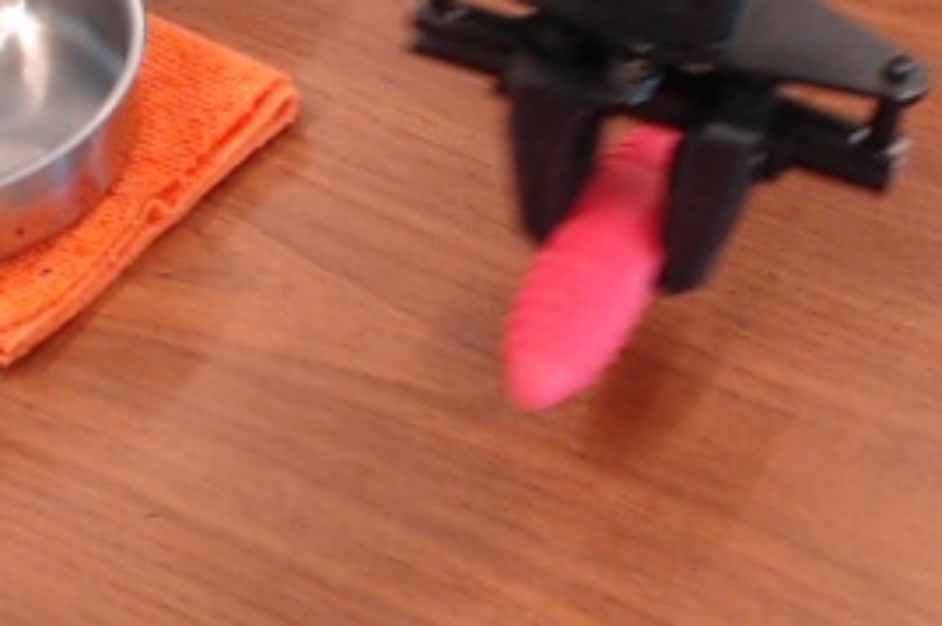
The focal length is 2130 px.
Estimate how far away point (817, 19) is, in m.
0.409
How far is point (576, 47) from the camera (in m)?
0.419
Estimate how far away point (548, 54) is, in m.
0.415
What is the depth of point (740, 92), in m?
0.410
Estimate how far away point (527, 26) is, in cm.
41.7
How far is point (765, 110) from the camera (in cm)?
41.0
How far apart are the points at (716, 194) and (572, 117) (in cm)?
3.2
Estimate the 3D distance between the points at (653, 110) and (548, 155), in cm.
2.3
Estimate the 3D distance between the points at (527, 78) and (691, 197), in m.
0.040
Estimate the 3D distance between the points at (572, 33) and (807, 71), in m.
0.048
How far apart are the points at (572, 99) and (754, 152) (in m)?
0.037
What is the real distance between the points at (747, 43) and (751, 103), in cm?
1.4
